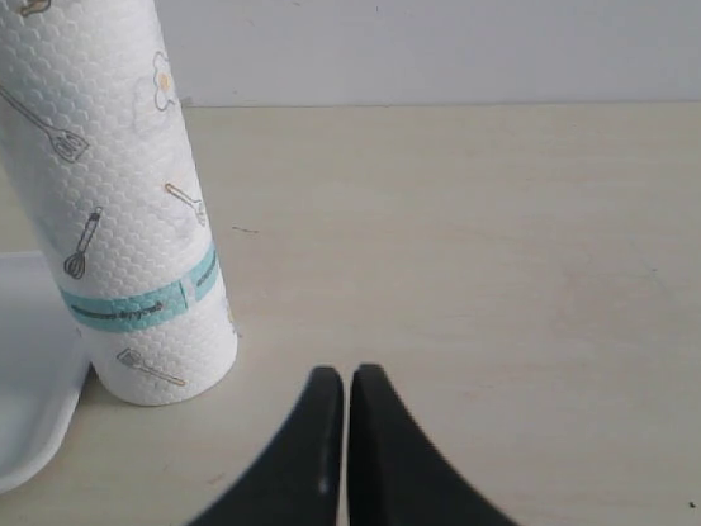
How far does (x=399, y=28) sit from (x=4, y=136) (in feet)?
1.449

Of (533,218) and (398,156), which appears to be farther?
(398,156)

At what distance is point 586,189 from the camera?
0.512 m

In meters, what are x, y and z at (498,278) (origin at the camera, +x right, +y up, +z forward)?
(0.101, -0.010, 0.424)

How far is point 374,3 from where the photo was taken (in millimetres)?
596

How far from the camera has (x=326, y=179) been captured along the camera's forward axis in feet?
1.783

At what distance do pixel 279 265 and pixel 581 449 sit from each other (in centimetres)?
22.9

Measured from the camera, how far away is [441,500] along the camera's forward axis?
0.074 m

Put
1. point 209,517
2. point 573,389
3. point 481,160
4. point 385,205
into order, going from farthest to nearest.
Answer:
point 481,160, point 385,205, point 573,389, point 209,517

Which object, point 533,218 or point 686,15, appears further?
point 686,15

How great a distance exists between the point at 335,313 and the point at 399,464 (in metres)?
0.321

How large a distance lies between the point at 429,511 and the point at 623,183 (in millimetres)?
504

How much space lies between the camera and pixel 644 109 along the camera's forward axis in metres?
0.630

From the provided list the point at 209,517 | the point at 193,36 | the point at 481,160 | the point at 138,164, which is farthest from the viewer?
the point at 193,36

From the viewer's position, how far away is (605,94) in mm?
635

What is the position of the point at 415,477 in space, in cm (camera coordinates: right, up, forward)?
(0.8, -2.7, 8.0)

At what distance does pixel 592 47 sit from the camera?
0.605 metres

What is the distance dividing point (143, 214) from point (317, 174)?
0.939ft

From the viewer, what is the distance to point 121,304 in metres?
0.301

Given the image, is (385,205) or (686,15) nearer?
(385,205)

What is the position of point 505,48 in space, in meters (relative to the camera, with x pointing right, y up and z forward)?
(0.153, 0.212, 0.613)

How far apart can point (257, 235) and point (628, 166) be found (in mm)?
323

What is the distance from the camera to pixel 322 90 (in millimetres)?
657
